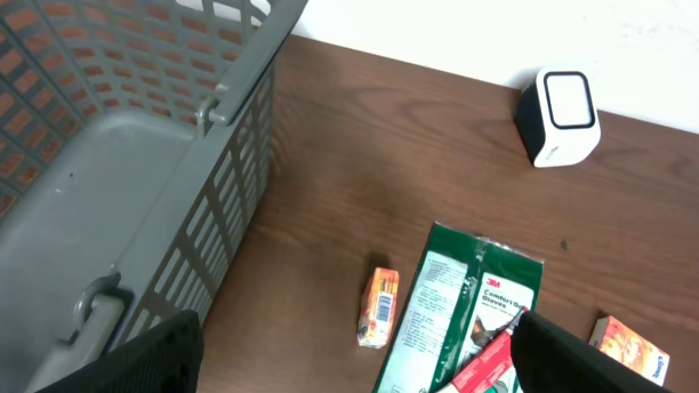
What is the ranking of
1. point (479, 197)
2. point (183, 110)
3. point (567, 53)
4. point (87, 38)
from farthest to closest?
point (567, 53)
point (479, 197)
point (183, 110)
point (87, 38)

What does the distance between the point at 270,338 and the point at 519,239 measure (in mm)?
337

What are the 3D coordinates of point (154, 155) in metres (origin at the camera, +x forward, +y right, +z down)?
(0.450, -0.235, -0.049)

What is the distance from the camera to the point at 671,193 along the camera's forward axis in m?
0.554

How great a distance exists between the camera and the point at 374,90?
0.578 m

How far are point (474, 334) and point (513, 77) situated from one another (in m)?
0.422

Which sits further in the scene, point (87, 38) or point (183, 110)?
point (183, 110)

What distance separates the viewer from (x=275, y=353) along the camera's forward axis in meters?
0.389

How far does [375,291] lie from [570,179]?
36.3 centimetres

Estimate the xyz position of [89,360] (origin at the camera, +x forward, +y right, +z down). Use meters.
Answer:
(0.130, -0.092, 0.058)

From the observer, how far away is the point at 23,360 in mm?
338

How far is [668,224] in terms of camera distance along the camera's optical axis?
52.6cm

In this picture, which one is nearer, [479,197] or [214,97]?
[214,97]

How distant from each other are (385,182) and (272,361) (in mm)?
259

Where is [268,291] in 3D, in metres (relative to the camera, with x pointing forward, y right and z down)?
(0.418, -0.090, 0.108)

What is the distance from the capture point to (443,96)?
23.24 inches

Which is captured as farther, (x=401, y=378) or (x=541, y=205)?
(x=541, y=205)

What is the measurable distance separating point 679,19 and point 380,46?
40.0cm

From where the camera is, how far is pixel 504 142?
561 mm

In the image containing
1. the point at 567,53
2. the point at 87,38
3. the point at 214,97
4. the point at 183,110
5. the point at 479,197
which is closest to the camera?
the point at 214,97

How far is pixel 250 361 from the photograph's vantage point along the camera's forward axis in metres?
0.383

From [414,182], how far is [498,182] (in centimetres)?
12.5

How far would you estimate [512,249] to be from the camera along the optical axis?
456 millimetres
